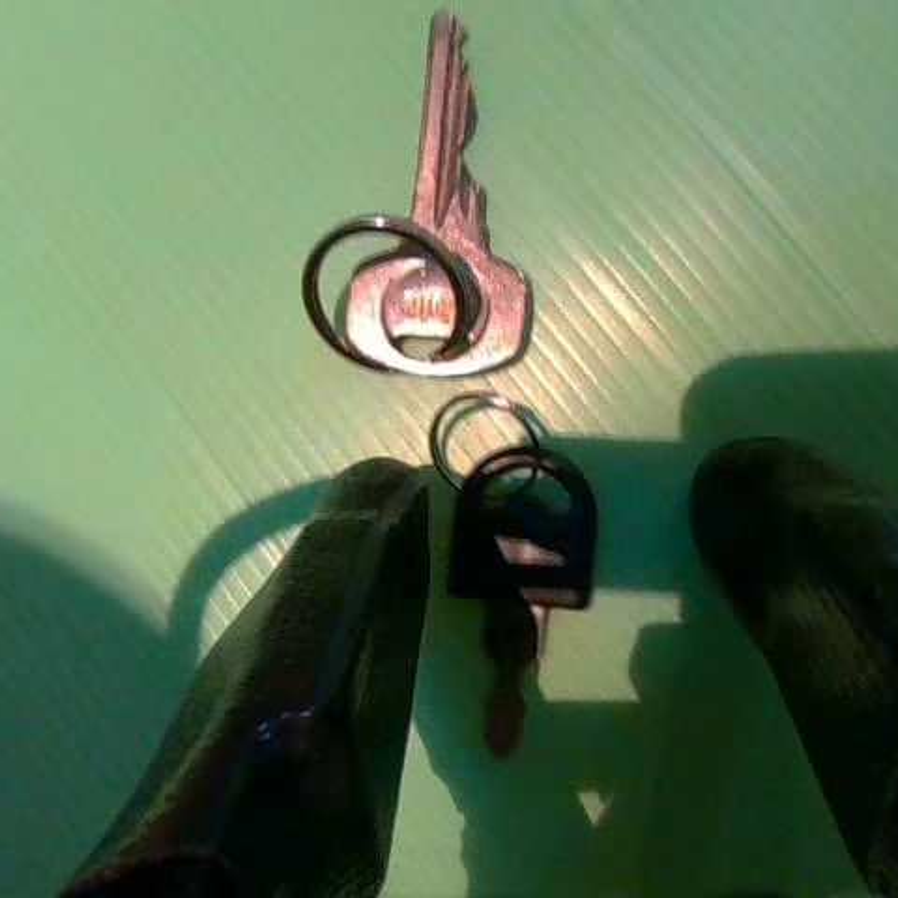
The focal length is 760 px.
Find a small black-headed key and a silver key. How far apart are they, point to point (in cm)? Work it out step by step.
Small black-headed key: pixel (521, 556), depth: about 11.0 cm
Silver key: pixel (401, 294), depth: about 10.9 cm
Gap in the image plane: about 4.1 cm
Depth gap = 11.0 - 10.9 = 0.1 cm
Total distance = sqrt(gap in the image plane^2 + depth gap^2) = sqrt(4.1^2 + 0.1^2) = 4.1 cm
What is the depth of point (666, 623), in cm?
10.8
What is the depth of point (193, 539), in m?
0.118
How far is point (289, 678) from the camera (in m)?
0.062
